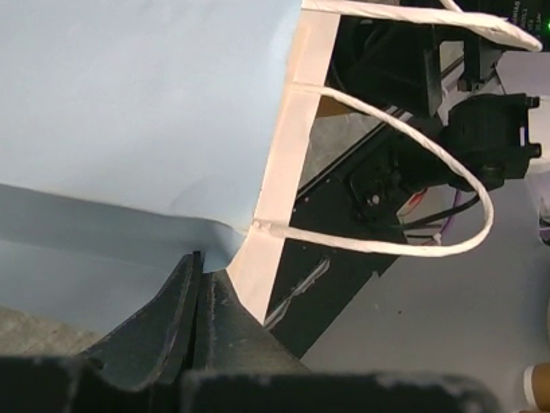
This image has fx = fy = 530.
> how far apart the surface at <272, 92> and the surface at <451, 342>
That's roughly 0.577 meters.
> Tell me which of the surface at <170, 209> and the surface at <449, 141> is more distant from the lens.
The surface at <449, 141>, I'd say.
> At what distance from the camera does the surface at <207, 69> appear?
About 0.150 meters from the camera.
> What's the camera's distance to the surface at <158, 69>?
Roughly 0.150 meters from the viewpoint.
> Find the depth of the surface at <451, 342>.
Looks like 0.649 meters.
